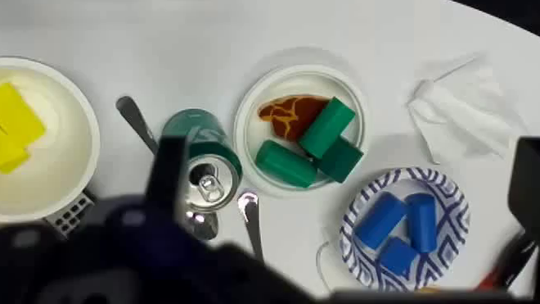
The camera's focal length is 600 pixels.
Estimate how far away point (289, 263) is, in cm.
69.3
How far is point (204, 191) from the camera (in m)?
0.526
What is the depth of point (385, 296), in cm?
9.8
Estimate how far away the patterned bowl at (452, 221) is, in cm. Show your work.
Actual size ~ 15.9 cm
Opposite edges: (339, 229), (468, 229)
Apparent size = 468 - 339 = 129 px
Depth = focal length * actual size / apparent size = 600 * 15.9 / 129 = 74.0 cm
